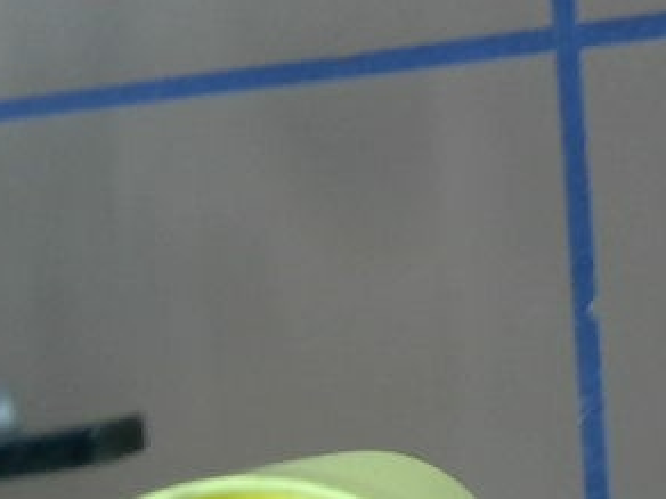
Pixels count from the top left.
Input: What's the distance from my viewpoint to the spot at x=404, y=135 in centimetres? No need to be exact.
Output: About 44 cm.
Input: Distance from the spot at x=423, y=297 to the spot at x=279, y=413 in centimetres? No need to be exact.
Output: About 8 cm.
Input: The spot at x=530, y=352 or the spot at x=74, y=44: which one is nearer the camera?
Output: The spot at x=530, y=352.
